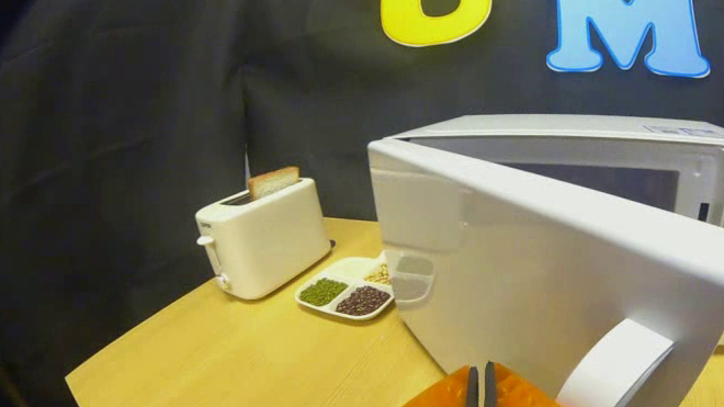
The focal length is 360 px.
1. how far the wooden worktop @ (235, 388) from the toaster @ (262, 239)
25.5cm
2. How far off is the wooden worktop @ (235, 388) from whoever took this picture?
36.7cm
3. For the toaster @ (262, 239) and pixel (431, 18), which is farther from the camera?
pixel (431, 18)
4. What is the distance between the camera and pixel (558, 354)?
13.2cm
